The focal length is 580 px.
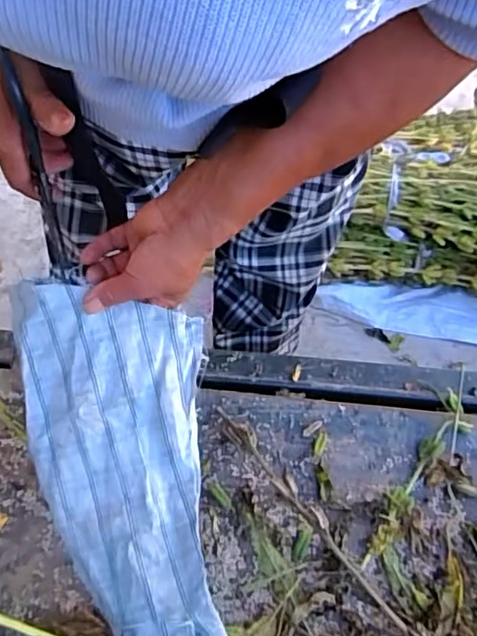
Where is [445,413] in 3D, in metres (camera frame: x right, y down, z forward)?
(0.200, 0.093, 0.566)

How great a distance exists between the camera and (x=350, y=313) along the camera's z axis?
47.52 inches

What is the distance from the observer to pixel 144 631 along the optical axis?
1.335 ft

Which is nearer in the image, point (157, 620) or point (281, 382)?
point (157, 620)

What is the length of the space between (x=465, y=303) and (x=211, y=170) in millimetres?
996

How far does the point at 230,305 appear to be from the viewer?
2.671 ft

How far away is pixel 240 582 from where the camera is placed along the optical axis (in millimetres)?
496

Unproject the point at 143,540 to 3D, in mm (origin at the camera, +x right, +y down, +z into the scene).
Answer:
(-72, 169, 433)

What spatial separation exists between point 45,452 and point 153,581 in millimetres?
130

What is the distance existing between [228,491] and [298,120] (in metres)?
0.33

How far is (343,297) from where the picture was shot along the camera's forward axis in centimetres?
121.3

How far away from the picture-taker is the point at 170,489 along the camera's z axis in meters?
0.46

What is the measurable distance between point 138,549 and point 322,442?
20.2 centimetres

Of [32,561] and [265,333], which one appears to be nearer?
[32,561]

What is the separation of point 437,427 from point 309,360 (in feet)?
0.47

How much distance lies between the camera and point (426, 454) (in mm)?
549

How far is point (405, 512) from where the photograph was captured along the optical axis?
0.53 m

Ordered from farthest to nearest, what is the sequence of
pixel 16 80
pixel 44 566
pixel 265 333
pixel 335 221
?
pixel 265 333 → pixel 335 221 → pixel 44 566 → pixel 16 80

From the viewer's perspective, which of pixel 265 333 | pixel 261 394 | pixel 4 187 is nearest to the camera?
pixel 261 394

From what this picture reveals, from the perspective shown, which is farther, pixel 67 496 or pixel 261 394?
pixel 261 394

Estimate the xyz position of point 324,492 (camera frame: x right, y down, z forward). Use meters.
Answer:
(0.078, 0.159, 0.527)

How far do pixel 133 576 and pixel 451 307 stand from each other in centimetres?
100.2

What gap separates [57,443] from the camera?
0.45 m
